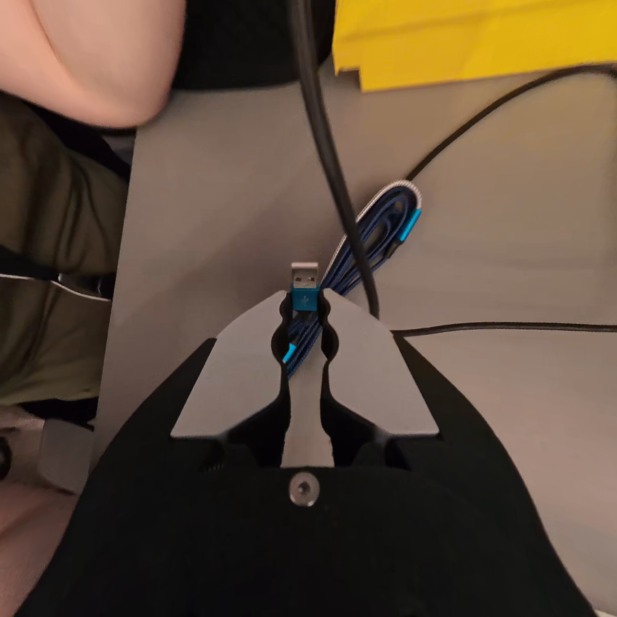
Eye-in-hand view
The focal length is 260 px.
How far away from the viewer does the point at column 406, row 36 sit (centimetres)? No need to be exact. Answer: ~17 cm
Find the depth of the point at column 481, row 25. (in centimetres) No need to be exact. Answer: ~16 cm
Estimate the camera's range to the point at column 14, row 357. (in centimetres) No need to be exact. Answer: ~26 cm
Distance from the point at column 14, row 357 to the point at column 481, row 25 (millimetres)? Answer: ~465 mm
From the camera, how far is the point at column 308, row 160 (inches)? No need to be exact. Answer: ~9 in
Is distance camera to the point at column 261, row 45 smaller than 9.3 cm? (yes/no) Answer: no
